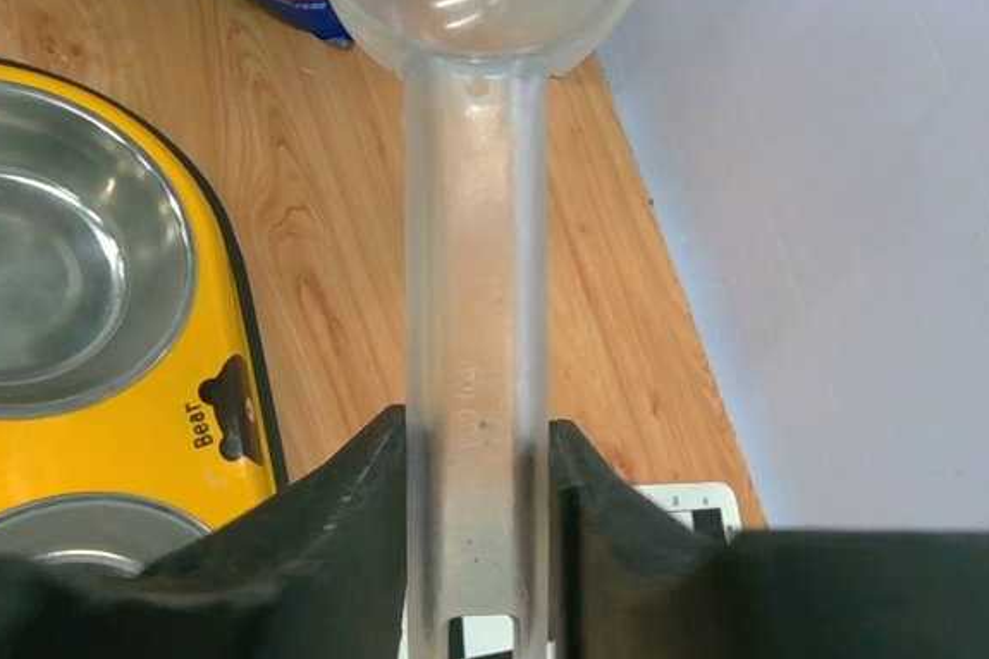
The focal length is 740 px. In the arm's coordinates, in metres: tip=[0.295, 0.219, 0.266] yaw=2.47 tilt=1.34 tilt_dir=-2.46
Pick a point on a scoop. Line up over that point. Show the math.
Scoop: at (472, 7)
Spot straight below the gripper: (159, 529)
Offset right in the picture ≈ -0.034 m, ignoring height (the point only appears right of the landing spot because of the viewpoint)
Offset up in the picture ≈ 0.056 m
Picture right, in the arm's axes = (cos(yaw), sin(yaw)) = (cos(2.47), sin(2.47)) = (-0.783, 0.622)
Picture up, in the arm's axes = (-sin(yaw), cos(yaw)) = (-0.622, -0.783)
Move = offset right · picture right + offset up · picture up = -0.034 · (-0.783, 0.622) + 0.056 · (-0.622, -0.783) = (-0.008, -0.065) m
Target = tip + move = (0.295, 0.219) + (-0.008, -0.065) = (0.287, 0.154) m
Length of the move = √((-0.008)² + (-0.065)²) = 0.065 m
Lined up to begin with (within 0.02 m)? 0.065 ≥ 0.02, so no
